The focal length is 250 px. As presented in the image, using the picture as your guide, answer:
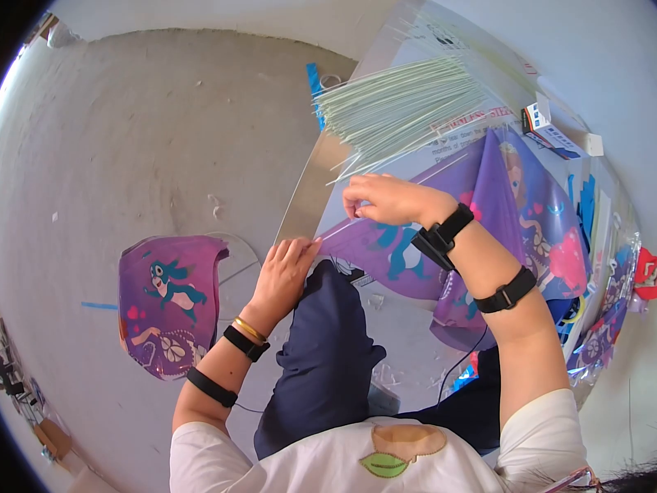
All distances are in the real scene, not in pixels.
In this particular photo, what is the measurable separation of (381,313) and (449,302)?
52.5cm

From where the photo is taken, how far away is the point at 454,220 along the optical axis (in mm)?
263

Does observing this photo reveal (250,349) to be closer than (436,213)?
No

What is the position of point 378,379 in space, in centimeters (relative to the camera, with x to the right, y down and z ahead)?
(20.9, 58.9, 99.0)

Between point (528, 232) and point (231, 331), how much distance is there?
0.664m

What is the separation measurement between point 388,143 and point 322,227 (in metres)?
0.203

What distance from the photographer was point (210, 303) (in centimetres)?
47.2

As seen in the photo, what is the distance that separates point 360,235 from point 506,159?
1.243ft

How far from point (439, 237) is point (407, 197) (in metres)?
0.062

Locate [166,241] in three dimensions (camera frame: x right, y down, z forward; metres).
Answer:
(-0.367, -0.012, 0.483)

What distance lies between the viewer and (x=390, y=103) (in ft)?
1.398

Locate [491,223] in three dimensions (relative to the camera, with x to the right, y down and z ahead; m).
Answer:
(0.327, -0.049, 0.433)

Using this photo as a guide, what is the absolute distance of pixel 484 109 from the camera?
44.3 centimetres

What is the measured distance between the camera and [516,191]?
1.463 feet

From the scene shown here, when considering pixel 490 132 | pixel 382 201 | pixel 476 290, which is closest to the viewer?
pixel 476 290

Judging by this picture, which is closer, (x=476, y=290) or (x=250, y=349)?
(x=476, y=290)

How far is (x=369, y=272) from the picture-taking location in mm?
464

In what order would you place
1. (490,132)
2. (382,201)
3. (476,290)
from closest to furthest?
(476,290)
(382,201)
(490,132)

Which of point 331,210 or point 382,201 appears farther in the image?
point 331,210

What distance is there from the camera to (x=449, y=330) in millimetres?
472

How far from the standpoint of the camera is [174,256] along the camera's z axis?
471 millimetres

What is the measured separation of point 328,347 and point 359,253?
0.730 feet

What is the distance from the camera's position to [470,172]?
0.454m
